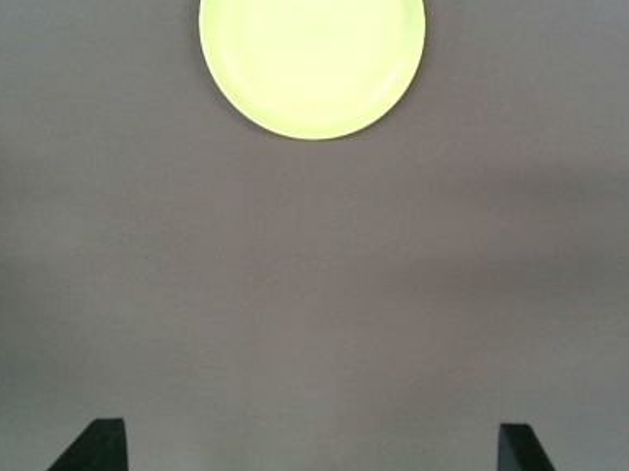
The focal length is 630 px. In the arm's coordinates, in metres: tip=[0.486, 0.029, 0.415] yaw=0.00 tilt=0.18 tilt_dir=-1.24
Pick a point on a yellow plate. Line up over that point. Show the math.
Yellow plate: pixel (312, 20)
Spot straight below the gripper: (316, 146)
Gap right in the image ≈ -0.001 m
Gap up in the image ≈ 0.108 m
Image right, in the arm's axes = (cos(yaw), sin(yaw)) = (cos(0.00), sin(0.00)) = (1.000, 0.000)
Image up, in the arm's axes = (-sin(yaw), cos(yaw)) = (0.000, 1.000)
Move = gap right × image right + gap up × image up = -0.001 × (1.000, 0.000) + 0.108 × (0.000, 1.000) = (-0.001, 0.108) m
Goal = tip + move = (0.486, 0.029) + (-0.001, 0.108) = (0.485, 0.137) m
Length of the move = √((-0.001)² + 0.108²) = 0.108 m
Lined up already (within 0.02 m)? 0.108 ≥ 0.02, so no
